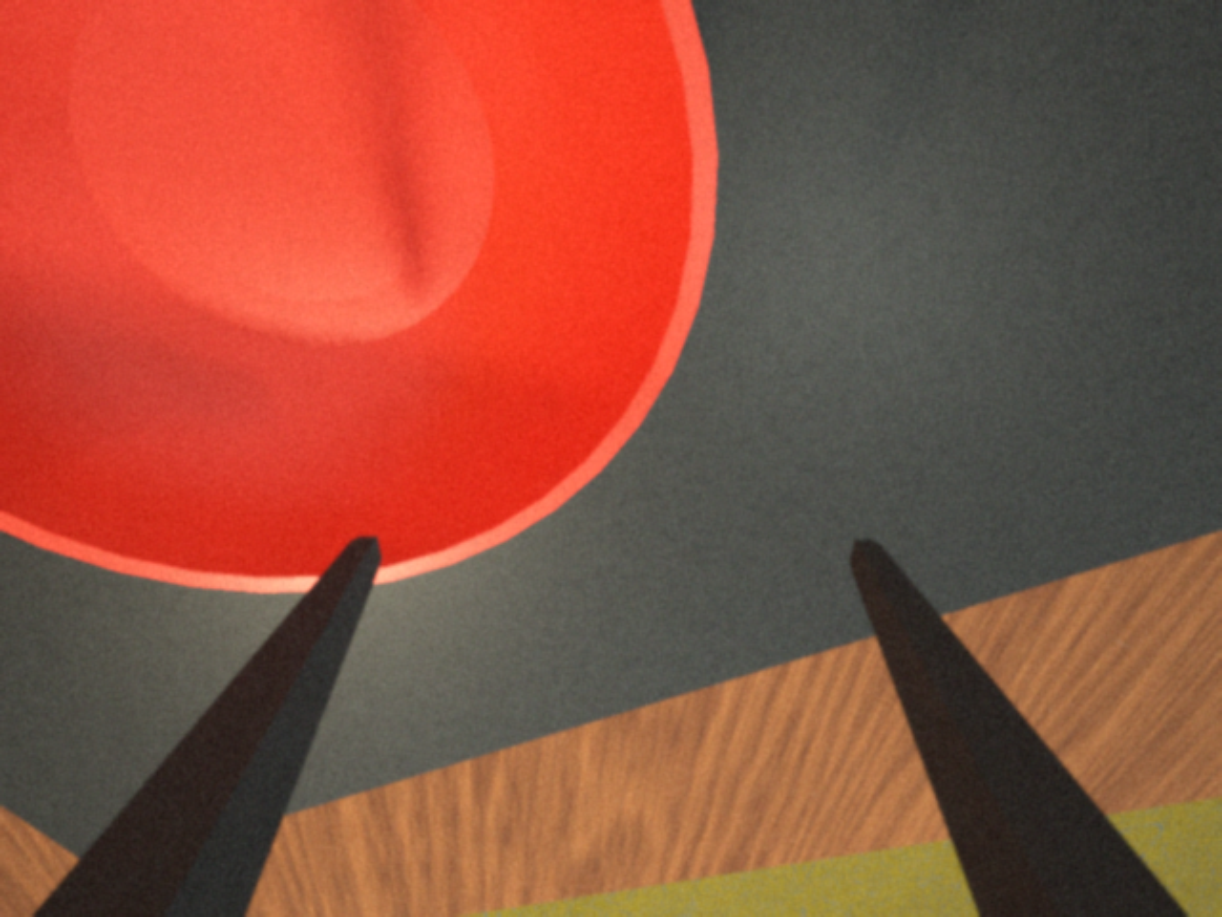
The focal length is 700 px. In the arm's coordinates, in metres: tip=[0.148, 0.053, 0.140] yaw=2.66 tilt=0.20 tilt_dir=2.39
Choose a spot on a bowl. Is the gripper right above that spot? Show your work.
Bowl: pixel (335, 270)
Going straight down, the gripper lands at: (570, 394)
Gap right in the image ≈ -0.041 m
Gap up in the image ≈ 0.031 m
Image right, in the arm's axes = (cos(yaw), sin(yaw)) = (cos(2.66), sin(2.66)) = (-0.886, 0.463)
Image up, in the arm's axes = (-sin(yaw), cos(yaw)) = (-0.463, -0.886)
Move = gap right × image right + gap up × image up = -0.041 × (-0.886, 0.463) + 0.031 × (-0.463, -0.886) = (0.022, -0.046) m
New position = tip + move = (0.148, 0.053) + (0.022, -0.046) = (0.170, 0.007) m
Distance to move = √(0.022² + (-0.046)²) = 0.051 m
Lined up (within 0.02 m)? 0.051 ≥ 0.02, so no
